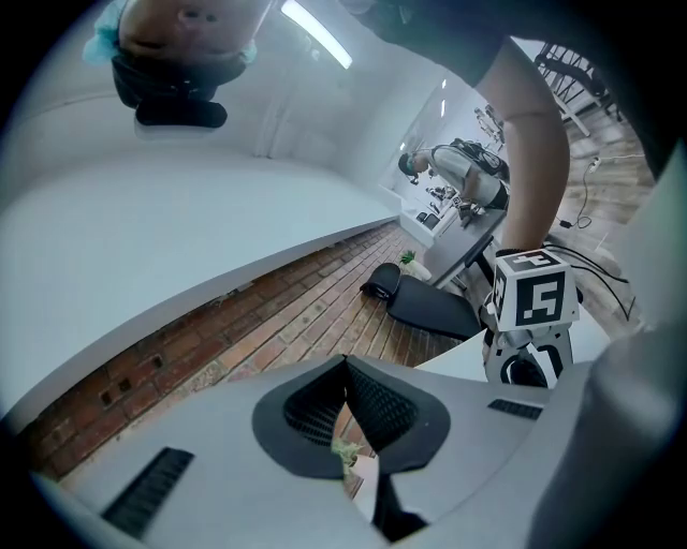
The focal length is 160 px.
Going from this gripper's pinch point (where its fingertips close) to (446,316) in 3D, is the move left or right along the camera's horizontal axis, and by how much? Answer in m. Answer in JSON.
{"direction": "right", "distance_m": 0.483}

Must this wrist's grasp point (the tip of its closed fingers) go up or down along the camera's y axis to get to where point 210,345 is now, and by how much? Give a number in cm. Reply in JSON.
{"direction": "down", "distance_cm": 14.6}

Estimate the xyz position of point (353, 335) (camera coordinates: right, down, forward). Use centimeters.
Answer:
(4.3, 24.6, 64.8)

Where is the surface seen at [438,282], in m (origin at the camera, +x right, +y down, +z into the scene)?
(0.686, 0.048, 1.073)

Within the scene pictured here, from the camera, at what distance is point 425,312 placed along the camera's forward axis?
68.5 cm

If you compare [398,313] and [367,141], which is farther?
[367,141]

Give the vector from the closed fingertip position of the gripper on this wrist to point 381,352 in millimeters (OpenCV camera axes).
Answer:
(157, 277, 543)

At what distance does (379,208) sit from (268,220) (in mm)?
1801

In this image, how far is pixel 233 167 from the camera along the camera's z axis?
3.016 ft

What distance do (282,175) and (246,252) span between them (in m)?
1.123

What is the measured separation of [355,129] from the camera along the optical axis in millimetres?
2375

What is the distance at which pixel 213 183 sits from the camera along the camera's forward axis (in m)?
0.659

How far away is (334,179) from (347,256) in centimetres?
166.8

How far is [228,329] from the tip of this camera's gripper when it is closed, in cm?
49.0

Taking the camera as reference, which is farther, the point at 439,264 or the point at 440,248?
the point at 440,248

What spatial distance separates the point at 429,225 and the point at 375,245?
114.85 inches

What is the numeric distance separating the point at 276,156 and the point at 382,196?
6.712 feet

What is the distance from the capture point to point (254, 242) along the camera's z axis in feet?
1.750

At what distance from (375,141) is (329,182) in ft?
5.426

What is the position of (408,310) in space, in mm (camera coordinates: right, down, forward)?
(284, 151, 673)

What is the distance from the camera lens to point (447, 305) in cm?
78.7

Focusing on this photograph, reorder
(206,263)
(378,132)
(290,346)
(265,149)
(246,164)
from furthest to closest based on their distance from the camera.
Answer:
1. (378,132)
2. (265,149)
3. (246,164)
4. (290,346)
5. (206,263)

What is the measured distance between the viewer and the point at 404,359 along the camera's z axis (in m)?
0.676

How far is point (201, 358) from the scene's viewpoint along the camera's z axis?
32.8 cm

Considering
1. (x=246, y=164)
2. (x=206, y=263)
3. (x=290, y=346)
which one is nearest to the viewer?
(x=206, y=263)

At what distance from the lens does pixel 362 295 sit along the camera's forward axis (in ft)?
2.808

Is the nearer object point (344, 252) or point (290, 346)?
point (290, 346)
